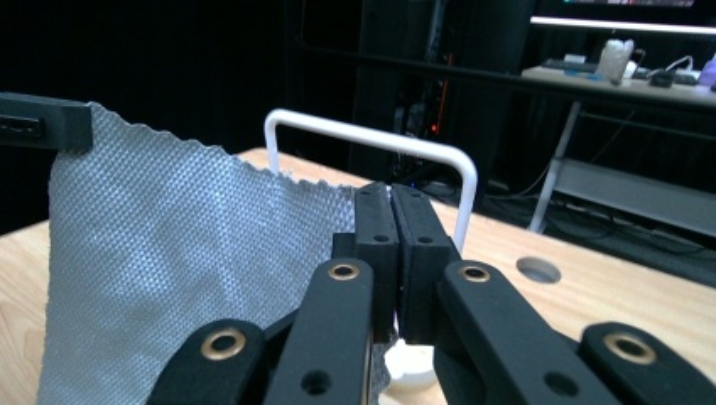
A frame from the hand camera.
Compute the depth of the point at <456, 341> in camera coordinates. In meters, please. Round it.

0.07 m.

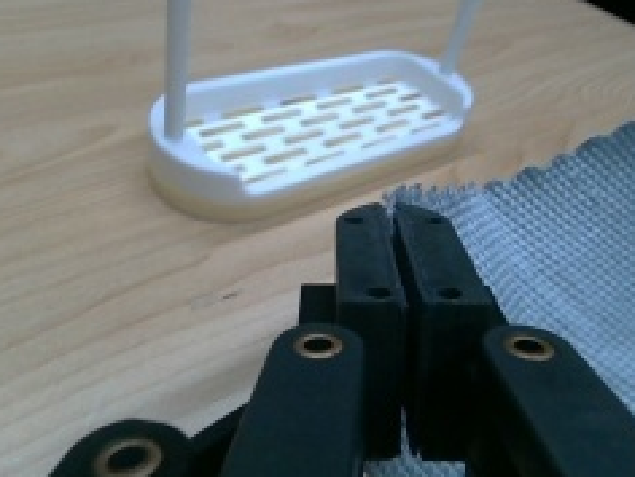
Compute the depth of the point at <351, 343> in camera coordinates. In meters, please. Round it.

0.07 m.

